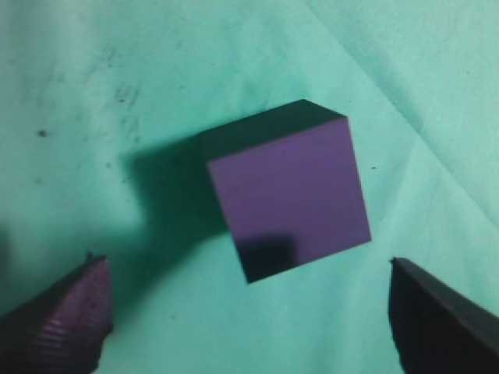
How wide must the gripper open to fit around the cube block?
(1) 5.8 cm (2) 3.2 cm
(1)
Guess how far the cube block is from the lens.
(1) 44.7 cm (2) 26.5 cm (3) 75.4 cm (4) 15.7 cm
(4)
